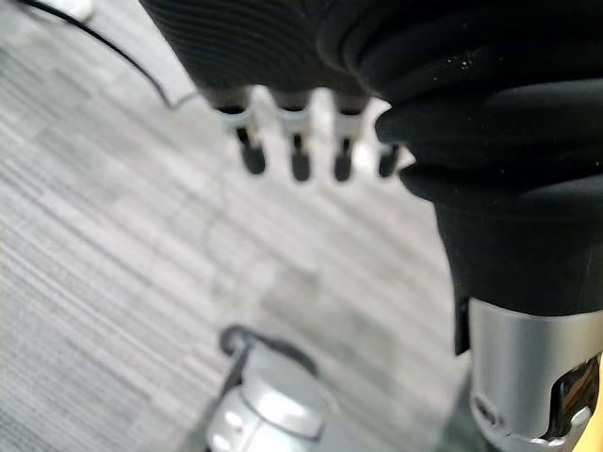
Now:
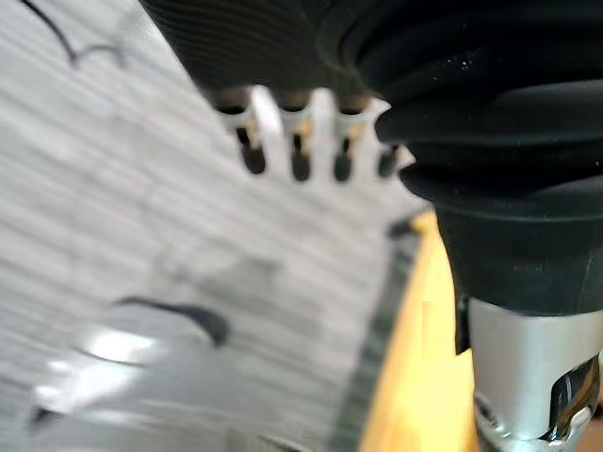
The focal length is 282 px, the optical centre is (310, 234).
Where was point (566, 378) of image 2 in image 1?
on the gripper
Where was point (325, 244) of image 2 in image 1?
[416, 299]
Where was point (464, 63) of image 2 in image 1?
on the gripper
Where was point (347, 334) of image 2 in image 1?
[431, 404]
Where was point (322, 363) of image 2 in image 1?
[402, 431]
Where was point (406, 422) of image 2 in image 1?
out of view
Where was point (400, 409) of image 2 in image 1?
out of view
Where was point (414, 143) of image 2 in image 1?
on the gripper
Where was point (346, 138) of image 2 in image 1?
on the gripper
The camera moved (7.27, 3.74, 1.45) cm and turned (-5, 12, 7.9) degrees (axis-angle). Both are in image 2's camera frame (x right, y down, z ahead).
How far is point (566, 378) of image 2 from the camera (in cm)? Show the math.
Same point in image 1: it moves with the camera, so can't triangulate
Depth by eye ≈ 6.7 cm
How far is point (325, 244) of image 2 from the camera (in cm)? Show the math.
Same point in image 1: (416, 299)
Lens distortion: small
Without the rotation = (416, 299) rotated by (5, -12, -7.9) degrees = (357, 261)
Disparity in x = 357 - 325 = 32 px
Pixels from centre = 357 - 310 = 47 px
Depth = (focal length * move right - pixels from centre * move ahead) / disparity = (282 * 7.27 - 47 * 1.45) / 32 = (2050.14 - 68.15) / 32 = 1981.99 / 32 = 61.9 cm
